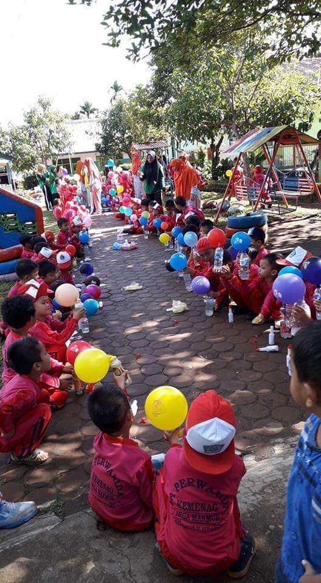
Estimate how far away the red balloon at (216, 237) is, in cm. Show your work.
Opposite edges: (215, 227), (215, 248)
True span ~ 26.7 cm
Span in the image = 248 - 227 = 21 px
Focal length ~ 400 px
Depth = focal length * true span / span in the image = 400 * 26.7 / 21 = 508.6 cm
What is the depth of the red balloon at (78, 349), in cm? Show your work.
Opposite edges: (87, 341), (67, 361)
True span ~ 23.8 cm
Span in the image = sqrt((87 - 67)**2 + (361 - 341)**2) = 28 px
Depth = focal length * true span / span in the image = 400 * 23.8 / 28 = 340.0 cm
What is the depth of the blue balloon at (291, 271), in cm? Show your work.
Opposite edges: (278, 274), (302, 276)
True span ~ 22.6 cm
Span in the image = sqrt((302 - 278)**2 + (276 - 274)**2) = 24 px
Depth = focal length * true span / span in the image = 400 * 22.6 / 24 = 376.7 cm
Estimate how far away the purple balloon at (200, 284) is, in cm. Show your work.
Opposite edges: (200, 275), (200, 295)
True span ~ 24.3 cm
Span in the image = 295 - 275 = 20 px
Depth = focal length * true span / span in the image = 400 * 24.3 / 20 = 486.0 cm
